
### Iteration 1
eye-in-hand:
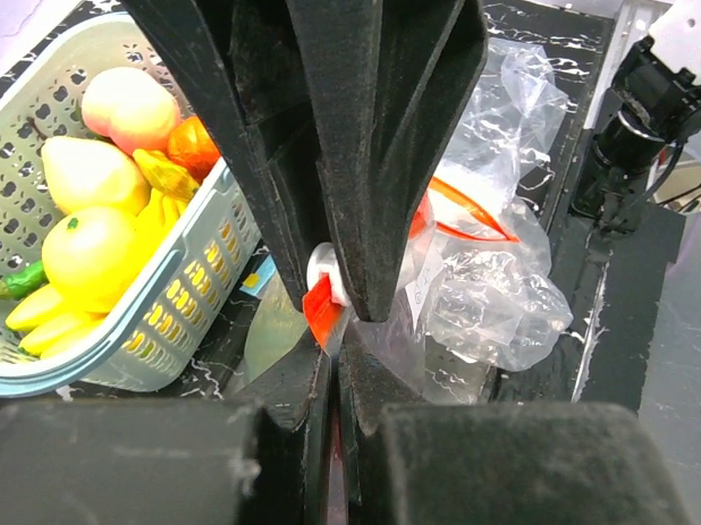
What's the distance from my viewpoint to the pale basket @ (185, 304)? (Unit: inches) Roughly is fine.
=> 13 inches.
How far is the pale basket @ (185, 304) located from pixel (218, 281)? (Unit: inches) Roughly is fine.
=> 2 inches.
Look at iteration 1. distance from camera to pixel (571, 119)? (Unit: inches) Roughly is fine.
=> 21 inches.
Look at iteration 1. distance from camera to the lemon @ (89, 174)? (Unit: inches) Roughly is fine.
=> 14 inches.

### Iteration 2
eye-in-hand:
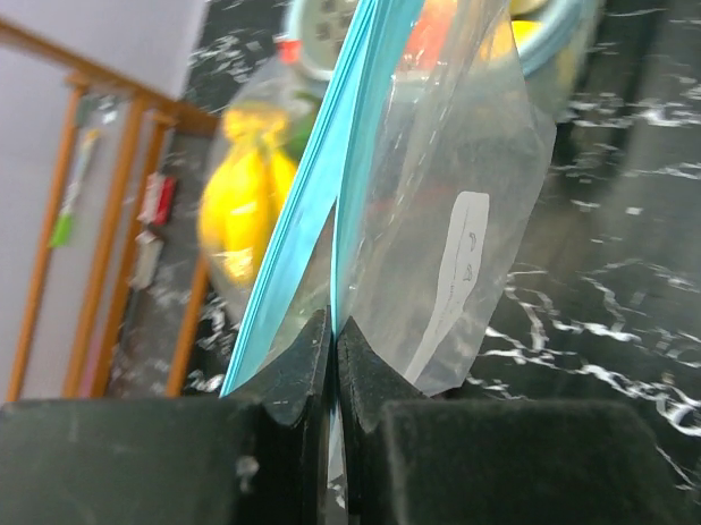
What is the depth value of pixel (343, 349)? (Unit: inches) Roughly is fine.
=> 4 inches.
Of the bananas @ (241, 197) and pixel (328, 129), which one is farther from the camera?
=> The bananas @ (241, 197).
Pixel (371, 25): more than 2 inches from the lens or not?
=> Yes.
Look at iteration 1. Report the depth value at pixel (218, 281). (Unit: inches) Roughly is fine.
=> 15 inches.
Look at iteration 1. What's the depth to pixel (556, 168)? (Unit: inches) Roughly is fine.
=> 20 inches.

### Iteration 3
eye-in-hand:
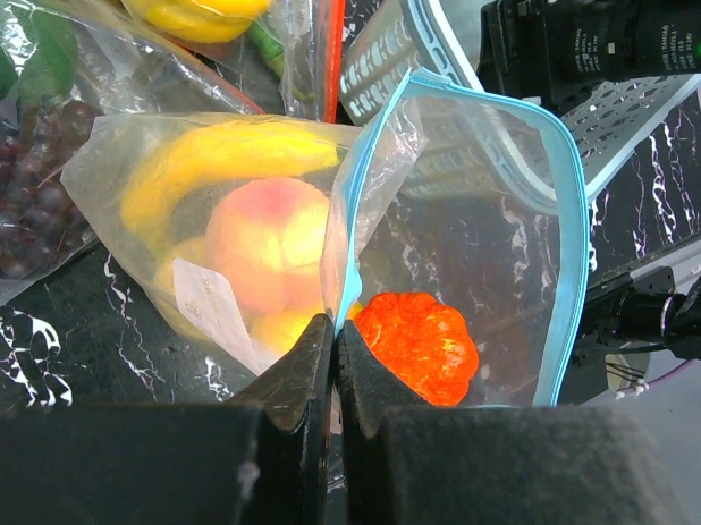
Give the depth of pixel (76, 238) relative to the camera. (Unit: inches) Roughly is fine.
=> 11 inches.
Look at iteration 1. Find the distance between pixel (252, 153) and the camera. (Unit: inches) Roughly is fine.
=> 4 inches.
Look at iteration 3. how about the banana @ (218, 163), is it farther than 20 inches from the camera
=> No.
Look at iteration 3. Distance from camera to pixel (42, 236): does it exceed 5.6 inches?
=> Yes.
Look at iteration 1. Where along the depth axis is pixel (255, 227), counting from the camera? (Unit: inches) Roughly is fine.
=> 17 inches.
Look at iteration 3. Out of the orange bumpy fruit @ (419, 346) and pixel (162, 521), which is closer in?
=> Pixel (162, 521).
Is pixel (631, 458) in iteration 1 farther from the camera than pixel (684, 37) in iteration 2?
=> No.
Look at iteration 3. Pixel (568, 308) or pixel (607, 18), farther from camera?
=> Pixel (607, 18).
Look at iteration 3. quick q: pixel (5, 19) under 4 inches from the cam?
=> No.
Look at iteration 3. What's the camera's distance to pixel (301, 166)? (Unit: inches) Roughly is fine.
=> 10 inches.
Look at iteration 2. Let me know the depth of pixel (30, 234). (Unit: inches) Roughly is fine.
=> 22 inches.
